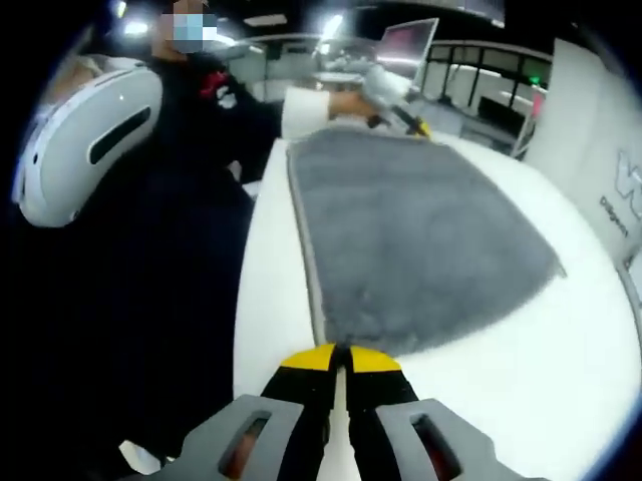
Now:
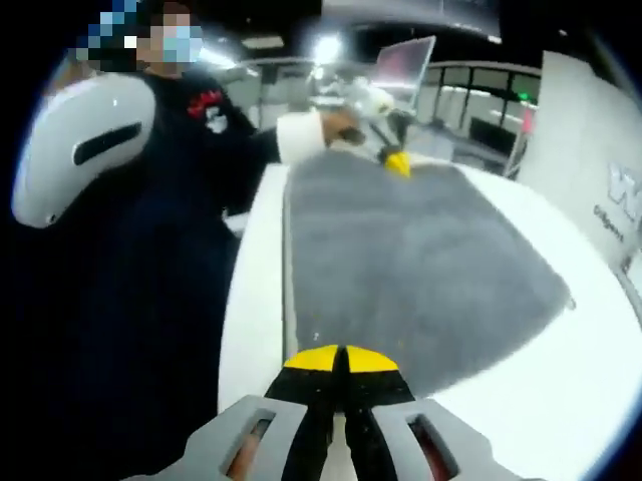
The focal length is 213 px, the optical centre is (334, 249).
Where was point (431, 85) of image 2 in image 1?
[440, 62]
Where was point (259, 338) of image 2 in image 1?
[272, 280]
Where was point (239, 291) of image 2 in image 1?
[254, 243]
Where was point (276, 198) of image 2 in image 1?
[285, 167]
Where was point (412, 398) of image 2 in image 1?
on the gripper
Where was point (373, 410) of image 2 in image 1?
on the gripper
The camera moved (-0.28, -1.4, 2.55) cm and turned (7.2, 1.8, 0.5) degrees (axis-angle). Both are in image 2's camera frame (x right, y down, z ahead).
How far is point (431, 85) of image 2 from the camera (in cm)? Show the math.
In image 1: (440, 62)
Lens distortion: too large to triangulate
Depth ≈ 340.1 cm
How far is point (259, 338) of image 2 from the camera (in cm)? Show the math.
In image 1: (272, 280)
Lens distortion: too large to triangulate
Depth ≈ 12.2 cm
